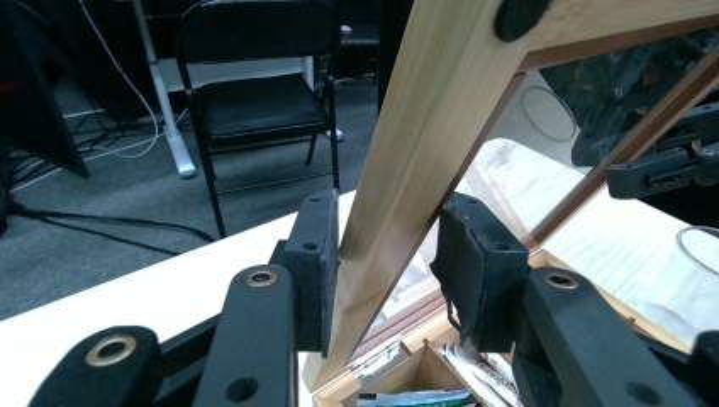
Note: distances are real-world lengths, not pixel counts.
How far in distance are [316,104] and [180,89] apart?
89.2 centimetres

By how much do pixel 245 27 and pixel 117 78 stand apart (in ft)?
4.025

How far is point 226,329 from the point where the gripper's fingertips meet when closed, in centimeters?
6.5

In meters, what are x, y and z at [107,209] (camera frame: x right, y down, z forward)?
(-0.975, 0.023, 1.415)

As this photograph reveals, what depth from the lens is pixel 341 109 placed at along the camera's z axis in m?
2.211

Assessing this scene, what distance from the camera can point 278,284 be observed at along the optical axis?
0.223 feet

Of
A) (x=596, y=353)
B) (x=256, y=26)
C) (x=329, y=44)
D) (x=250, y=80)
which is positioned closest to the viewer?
(x=596, y=353)

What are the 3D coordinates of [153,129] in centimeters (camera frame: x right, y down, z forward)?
(-107.4, -38.4, 190.9)

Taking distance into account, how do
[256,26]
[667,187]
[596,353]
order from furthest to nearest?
1. [256,26]
2. [667,187]
3. [596,353]

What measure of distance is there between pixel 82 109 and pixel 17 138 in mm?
444

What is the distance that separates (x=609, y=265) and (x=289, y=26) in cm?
94.3

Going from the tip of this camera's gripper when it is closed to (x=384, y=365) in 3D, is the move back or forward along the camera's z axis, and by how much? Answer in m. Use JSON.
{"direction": "forward", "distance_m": 0.115}

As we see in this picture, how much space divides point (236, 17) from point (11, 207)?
1.169 m

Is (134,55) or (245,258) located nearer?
(245,258)

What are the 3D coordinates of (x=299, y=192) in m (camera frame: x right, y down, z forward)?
(-0.255, -0.046, 1.564)

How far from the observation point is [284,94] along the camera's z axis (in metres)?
1.294

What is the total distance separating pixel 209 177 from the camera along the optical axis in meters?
1.169

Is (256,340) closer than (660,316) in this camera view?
Yes

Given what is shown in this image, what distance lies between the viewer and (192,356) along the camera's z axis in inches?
2.56

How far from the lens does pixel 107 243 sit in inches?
49.85

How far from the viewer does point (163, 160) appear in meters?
1.702

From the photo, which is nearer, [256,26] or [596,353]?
[596,353]

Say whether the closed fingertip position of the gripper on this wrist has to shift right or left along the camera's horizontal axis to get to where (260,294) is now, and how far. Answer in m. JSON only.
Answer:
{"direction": "left", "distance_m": 0.027}

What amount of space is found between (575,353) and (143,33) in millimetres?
1855

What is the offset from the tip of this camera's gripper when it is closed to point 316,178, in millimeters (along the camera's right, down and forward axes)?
(-202, -116, 1527)

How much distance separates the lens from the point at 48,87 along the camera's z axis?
1155mm

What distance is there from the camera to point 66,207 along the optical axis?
1.411m
